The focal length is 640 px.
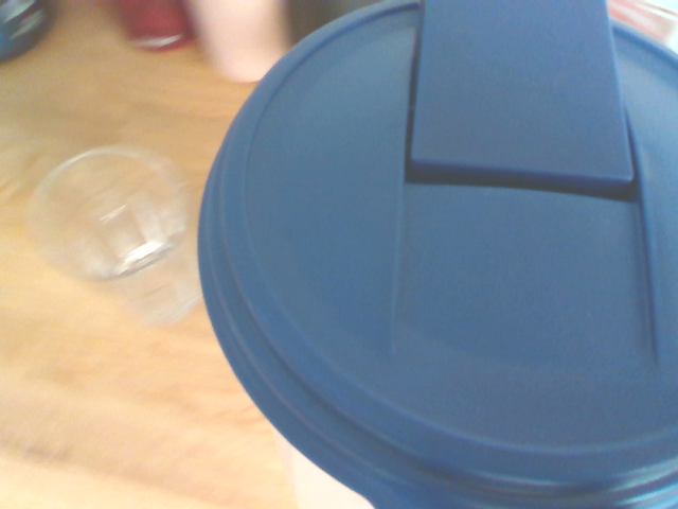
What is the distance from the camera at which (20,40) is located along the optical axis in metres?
0.559

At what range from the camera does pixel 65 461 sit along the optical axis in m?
0.444

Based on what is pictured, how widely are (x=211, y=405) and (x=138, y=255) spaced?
13.2 centimetres

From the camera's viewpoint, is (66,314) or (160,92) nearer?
(66,314)

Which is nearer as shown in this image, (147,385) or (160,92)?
(147,385)

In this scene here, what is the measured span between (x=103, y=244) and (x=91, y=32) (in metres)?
0.211

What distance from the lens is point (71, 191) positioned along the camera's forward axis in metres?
0.488

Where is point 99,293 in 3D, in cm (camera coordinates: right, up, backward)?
(-18.2, -2.8, -49.0)

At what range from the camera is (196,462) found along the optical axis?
449mm

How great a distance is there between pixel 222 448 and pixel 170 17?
365 mm

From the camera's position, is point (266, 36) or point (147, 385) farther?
point (266, 36)

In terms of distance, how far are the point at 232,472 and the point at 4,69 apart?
39.4 centimetres

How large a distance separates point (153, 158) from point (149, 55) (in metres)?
0.117

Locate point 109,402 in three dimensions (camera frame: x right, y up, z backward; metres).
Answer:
(-0.163, -0.104, -0.459)

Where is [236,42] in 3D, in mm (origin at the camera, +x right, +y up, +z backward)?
(-86, 181, -547)

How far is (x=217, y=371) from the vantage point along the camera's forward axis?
1.548 ft

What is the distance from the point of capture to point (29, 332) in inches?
18.72

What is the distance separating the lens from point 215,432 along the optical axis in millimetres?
457

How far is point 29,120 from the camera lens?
1.778 feet

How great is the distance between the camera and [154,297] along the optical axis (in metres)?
0.488

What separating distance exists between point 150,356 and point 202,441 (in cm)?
7.3
